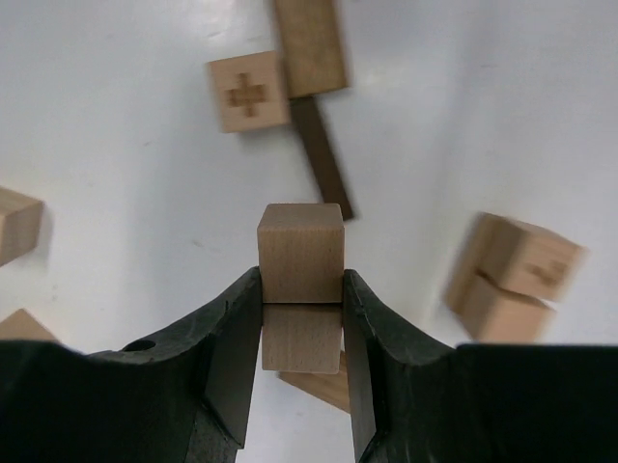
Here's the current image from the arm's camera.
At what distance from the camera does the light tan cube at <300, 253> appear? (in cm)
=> approximately 12.9 cm
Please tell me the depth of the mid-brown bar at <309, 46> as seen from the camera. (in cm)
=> approximately 16.8 cm
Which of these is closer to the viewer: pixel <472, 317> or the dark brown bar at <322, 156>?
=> the dark brown bar at <322, 156>
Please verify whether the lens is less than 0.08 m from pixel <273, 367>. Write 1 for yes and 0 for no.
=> 0
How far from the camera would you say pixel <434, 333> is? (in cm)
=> approximately 23.9 cm
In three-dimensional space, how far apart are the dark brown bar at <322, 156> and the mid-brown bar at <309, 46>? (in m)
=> approximately 0.049 m
